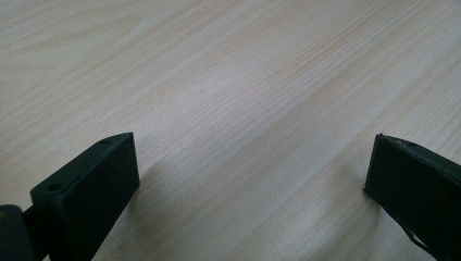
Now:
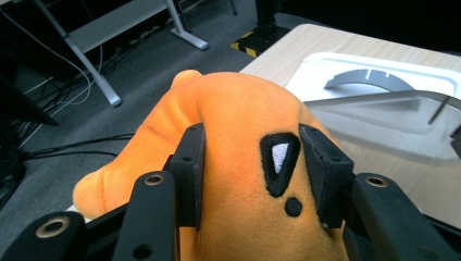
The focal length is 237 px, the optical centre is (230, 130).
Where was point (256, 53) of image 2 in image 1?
out of view
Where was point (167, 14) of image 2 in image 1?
out of view
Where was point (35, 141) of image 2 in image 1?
out of view
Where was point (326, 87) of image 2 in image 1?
out of view
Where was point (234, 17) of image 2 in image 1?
out of view
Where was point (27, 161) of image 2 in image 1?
out of view
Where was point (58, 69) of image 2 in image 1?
out of view
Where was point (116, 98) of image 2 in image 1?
out of view
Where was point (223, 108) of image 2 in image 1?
out of view
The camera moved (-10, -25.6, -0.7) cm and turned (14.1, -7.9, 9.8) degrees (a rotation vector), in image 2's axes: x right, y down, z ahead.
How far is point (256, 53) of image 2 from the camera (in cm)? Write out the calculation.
Same point in image 1: out of view, so can't triangulate
Depth by eye ≈ 158.9 cm
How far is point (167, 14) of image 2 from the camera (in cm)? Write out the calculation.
Same point in image 1: out of view, so can't triangulate
Depth by eye ≈ 214.3 cm
